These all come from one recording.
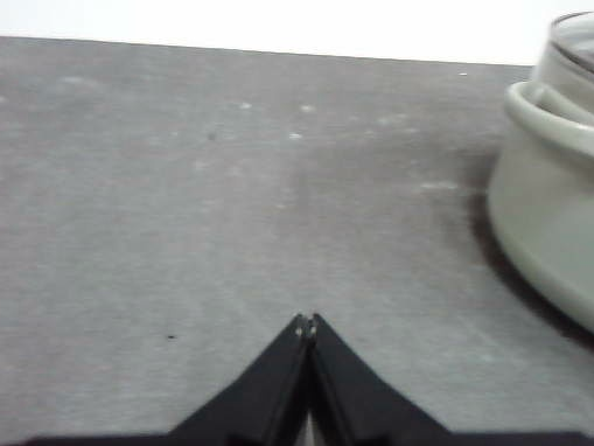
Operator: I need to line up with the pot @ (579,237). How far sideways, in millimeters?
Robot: right: 137
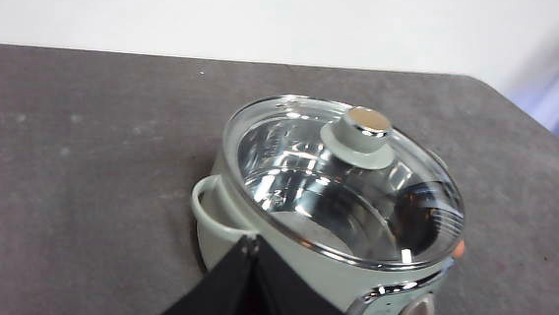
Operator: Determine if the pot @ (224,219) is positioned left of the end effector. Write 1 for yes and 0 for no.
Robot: 1
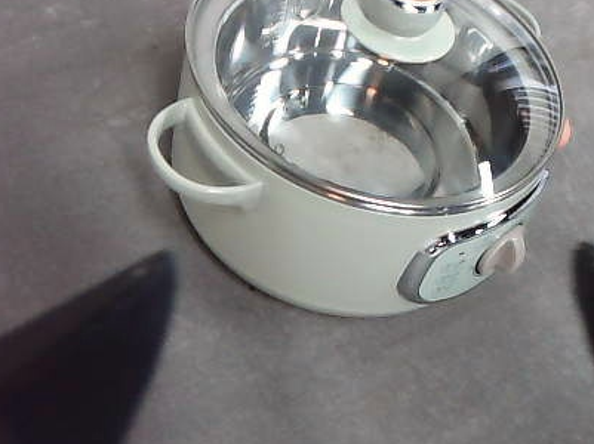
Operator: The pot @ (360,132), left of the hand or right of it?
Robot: left
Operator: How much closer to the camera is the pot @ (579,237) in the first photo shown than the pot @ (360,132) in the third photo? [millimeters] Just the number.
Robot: 270
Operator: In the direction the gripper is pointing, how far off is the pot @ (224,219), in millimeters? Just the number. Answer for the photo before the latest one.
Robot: 223
